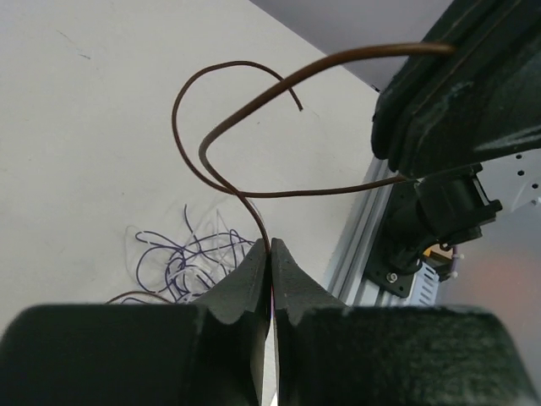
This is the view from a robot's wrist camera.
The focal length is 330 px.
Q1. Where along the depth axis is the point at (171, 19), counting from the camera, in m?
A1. 0.501

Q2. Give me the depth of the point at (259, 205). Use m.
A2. 0.433

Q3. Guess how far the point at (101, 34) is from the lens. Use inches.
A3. 17.6

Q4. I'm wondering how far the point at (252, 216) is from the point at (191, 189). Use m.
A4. 0.083

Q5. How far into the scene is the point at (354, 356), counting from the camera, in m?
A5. 0.031

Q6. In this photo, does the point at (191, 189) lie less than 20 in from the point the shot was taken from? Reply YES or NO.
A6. YES

